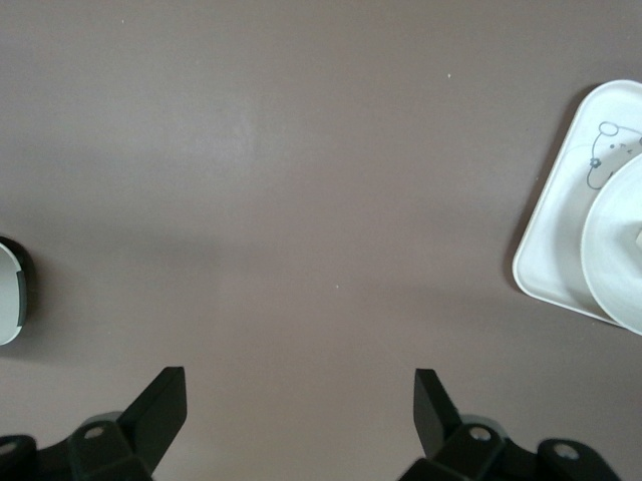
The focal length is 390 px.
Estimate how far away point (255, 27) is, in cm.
39.4
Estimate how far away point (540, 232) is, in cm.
39.4
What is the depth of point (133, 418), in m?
0.115
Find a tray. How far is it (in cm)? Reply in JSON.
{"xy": [603, 139], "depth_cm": 37.5}
